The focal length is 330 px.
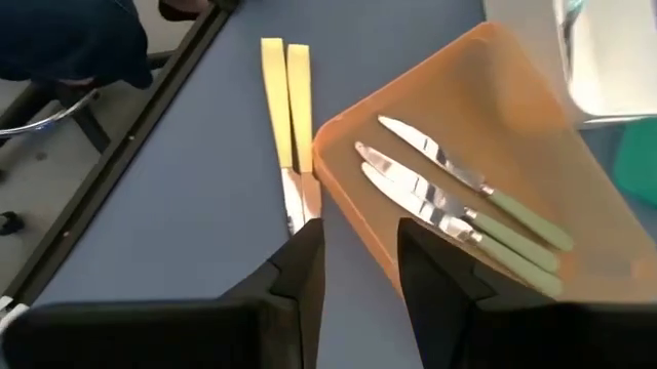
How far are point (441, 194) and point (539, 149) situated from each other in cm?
10.0

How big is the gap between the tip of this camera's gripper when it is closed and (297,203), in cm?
16.9

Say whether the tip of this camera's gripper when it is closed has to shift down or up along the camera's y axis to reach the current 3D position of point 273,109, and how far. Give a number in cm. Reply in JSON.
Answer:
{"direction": "up", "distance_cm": 7.9}

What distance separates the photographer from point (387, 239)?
28.7 centimetres

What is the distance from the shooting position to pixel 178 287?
0.837 feet

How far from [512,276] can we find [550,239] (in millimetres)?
49

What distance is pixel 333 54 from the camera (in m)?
0.301

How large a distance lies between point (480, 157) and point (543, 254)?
105mm

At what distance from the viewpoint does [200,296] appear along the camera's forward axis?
257 mm

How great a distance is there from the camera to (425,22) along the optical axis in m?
0.322

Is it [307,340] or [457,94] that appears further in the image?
[457,94]

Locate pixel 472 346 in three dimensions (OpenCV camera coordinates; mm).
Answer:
(26, 30, 60)

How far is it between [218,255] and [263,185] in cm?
6.6

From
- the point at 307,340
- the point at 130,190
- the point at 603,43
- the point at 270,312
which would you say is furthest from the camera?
the point at 603,43

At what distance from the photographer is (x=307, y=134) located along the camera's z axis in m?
0.281

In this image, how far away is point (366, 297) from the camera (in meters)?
0.280

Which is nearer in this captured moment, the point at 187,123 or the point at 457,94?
the point at 187,123

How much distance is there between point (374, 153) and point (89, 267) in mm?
239

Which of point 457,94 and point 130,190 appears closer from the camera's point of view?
point 130,190

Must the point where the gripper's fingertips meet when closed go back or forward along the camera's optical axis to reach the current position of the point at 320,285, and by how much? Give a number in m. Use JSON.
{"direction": "back", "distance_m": 0.019}

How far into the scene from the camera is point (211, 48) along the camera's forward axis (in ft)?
0.923

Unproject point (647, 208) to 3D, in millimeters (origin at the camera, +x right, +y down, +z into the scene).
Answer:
(332, 28, 342)

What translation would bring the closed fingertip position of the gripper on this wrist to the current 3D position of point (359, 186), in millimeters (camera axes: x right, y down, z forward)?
(18, -15, 180)

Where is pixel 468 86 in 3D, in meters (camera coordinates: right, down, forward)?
(0.137, -0.091, 0.319)

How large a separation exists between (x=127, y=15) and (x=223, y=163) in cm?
27.4

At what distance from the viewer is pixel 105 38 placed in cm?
40.6

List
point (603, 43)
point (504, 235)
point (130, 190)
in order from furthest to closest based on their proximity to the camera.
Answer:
point (603, 43) → point (504, 235) → point (130, 190)
